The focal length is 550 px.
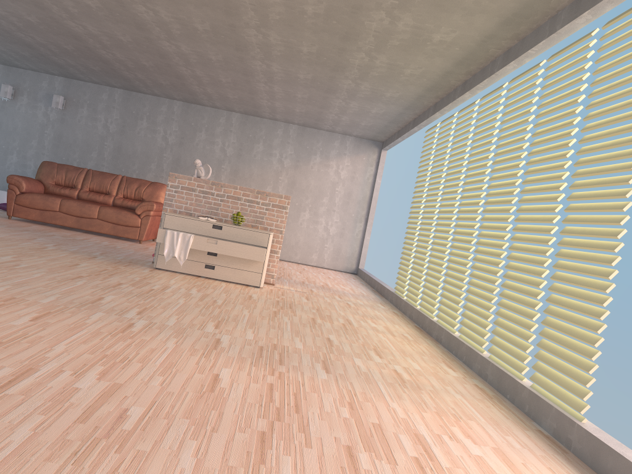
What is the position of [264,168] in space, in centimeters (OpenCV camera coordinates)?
(-93, -123, 991)

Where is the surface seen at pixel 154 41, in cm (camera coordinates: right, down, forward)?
(-181, -220, 615)

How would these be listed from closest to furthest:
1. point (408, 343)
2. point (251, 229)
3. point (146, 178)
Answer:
point (408, 343)
point (251, 229)
point (146, 178)

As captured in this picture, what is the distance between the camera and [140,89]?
9345 mm

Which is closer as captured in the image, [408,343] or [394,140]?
[408,343]

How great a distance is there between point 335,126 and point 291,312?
517 cm

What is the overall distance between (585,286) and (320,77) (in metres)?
4.38

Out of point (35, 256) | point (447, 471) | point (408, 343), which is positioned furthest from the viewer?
point (35, 256)

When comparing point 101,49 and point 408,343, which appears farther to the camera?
point 101,49

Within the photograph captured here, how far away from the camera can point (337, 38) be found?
4.91 meters

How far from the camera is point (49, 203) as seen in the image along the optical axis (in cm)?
801

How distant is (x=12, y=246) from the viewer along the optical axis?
18.0 ft

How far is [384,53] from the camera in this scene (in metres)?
5.06

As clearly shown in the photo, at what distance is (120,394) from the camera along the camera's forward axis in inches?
86.0

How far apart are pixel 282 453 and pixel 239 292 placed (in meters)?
3.47

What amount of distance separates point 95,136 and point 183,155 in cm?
158

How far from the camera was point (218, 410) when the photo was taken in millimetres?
2208

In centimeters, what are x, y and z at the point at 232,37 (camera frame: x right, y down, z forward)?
(-84, -200, 549)

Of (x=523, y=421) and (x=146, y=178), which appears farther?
(x=146, y=178)

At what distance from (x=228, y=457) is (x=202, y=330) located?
1.75 m

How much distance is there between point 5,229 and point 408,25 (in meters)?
5.42

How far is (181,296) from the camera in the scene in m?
4.55

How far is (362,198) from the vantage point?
32.9 ft
